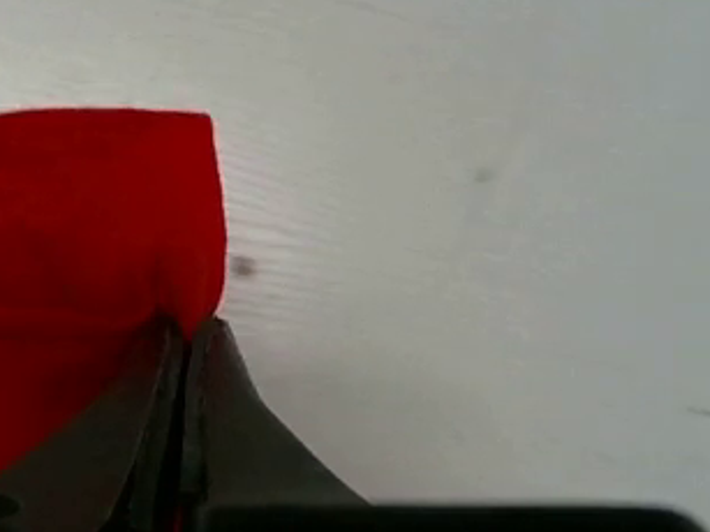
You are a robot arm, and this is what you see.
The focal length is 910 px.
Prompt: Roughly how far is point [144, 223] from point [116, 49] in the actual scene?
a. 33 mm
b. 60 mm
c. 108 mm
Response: b.

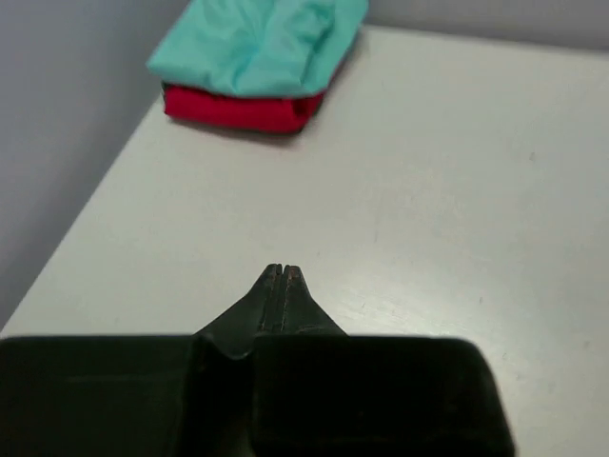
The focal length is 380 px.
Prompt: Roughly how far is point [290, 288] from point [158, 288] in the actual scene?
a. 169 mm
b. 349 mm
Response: b.

